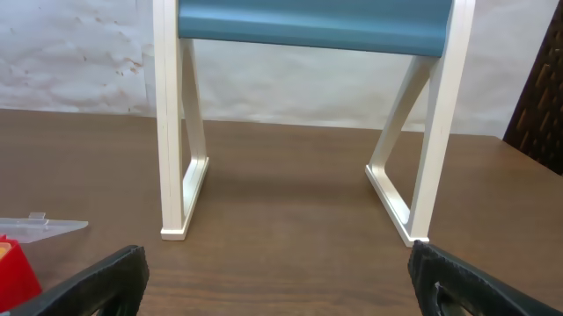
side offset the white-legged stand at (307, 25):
Right 2 cm.
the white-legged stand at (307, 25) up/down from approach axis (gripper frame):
Up 6 cm.
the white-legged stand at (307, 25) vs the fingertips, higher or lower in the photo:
Higher.
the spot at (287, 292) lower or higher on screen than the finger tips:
Lower.
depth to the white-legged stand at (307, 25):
28 cm.
